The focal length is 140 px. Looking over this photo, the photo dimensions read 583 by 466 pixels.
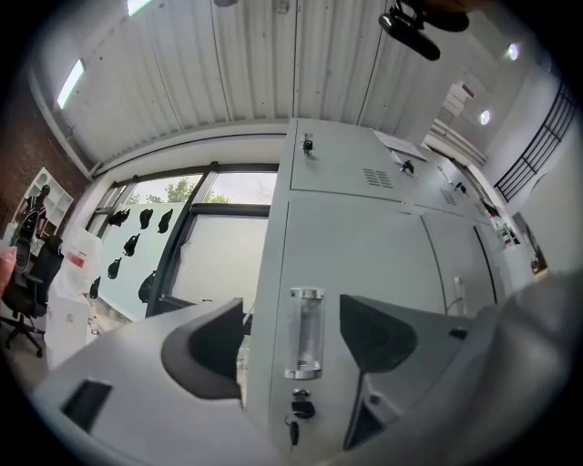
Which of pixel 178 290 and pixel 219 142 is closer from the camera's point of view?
pixel 178 290

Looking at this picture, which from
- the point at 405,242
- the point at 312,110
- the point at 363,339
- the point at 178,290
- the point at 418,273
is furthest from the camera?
the point at 312,110

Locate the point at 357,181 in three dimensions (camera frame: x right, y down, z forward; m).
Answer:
(0.137, -0.110, 0.268)

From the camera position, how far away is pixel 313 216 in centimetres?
21.9

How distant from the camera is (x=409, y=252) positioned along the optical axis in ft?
0.618

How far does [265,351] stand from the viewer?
130 mm

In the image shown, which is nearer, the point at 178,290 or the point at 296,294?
the point at 296,294

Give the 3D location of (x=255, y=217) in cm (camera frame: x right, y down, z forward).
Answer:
(-29.5, -12.8, 105.7)

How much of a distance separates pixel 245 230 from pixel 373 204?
924 millimetres

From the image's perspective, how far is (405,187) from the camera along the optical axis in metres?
0.272

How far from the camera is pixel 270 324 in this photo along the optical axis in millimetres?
146

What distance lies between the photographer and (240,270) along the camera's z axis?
867 mm

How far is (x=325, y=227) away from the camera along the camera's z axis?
0.685ft

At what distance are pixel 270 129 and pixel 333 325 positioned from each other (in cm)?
154.8

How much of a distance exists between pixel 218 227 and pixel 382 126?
199.0 centimetres

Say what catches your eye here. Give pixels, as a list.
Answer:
- key (292, 420)

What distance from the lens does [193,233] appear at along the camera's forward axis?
3.245 ft

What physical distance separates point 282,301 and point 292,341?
0.048 m
